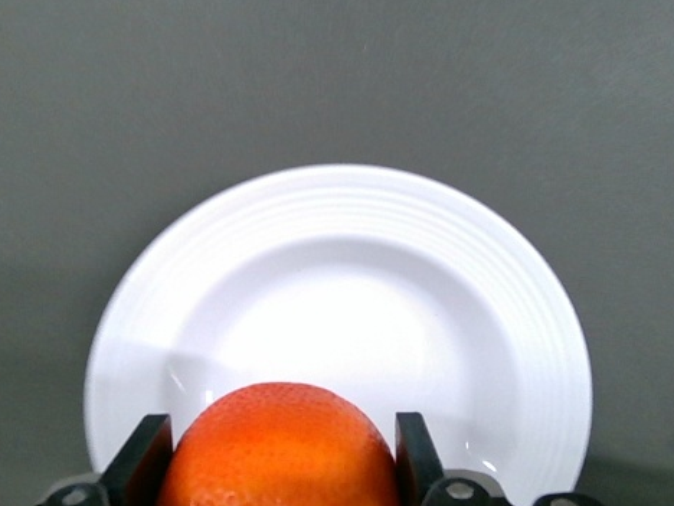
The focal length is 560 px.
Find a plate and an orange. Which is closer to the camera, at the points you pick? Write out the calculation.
Plate: pixel (365, 281), depth ≈ 25.5 cm
Orange: pixel (278, 498), depth ≈ 11.8 cm
Depths: 11.8 < 25.5
Closer: orange
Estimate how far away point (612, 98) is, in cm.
25.5
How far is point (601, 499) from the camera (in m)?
0.288
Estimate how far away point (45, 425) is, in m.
0.277
